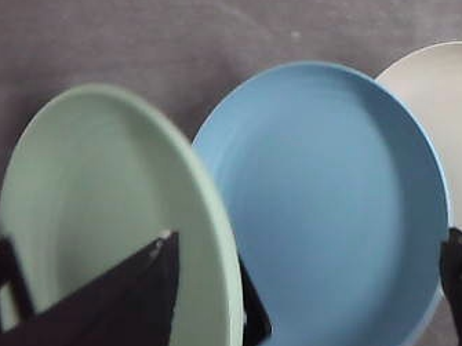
How far must you still advance to be level with the blue plate @ <323, 222> in meters? Digits only.
=> 0.246
What lateral correction lines the TCP up with the blue plate @ <323, 222> in meters?
=> right: 0.007
